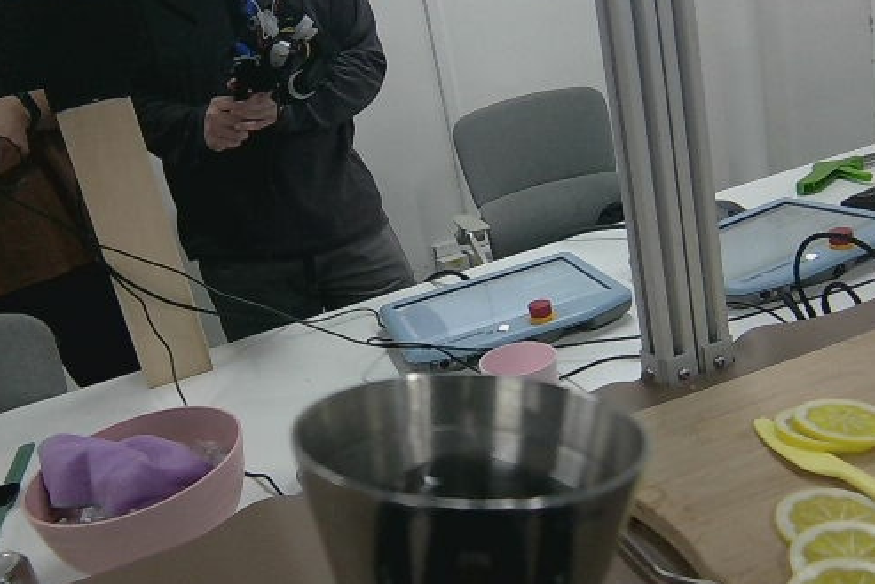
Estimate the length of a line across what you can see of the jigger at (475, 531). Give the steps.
Real size ≈ 7.4 cm
Opposite edges: (318, 531), (616, 531)
Size in the image = 616 - 318 = 298 px
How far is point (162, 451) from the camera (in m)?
0.76
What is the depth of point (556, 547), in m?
0.18
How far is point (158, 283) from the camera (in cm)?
113.1
